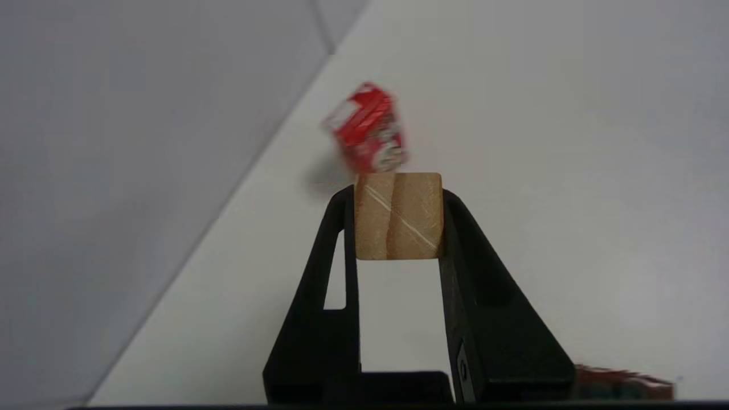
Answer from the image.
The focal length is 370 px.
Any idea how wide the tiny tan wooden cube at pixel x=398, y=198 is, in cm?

around 2.2 cm

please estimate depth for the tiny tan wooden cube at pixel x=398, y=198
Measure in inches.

around 3.6 in

